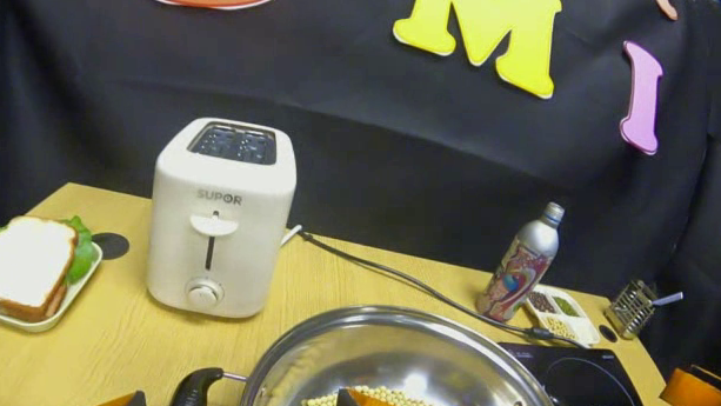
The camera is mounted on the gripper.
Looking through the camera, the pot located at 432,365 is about 30.0 centimetres away.
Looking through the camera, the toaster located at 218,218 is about 26.7 centimetres away.
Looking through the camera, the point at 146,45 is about 45.8 centimetres away.
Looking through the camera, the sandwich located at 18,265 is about 21.7 centimetres away.
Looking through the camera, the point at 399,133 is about 62.5 centimetres away.
